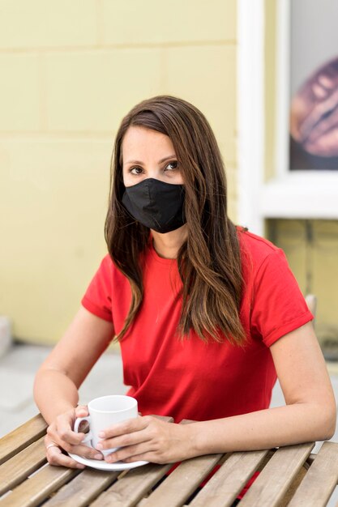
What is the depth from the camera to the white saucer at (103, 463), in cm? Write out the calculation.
Edges: (70, 456), (147, 464)
Physical size across the view: about 10.3 cm
Size in the image = sqrt((147 - 70)^2 + (464 - 456)^2) = 77 px
Focal length: about 1110 px
Distance from the camera = focal length * physical size / size in the image = 1110 * 10.3 / 77 = 148.5 cm
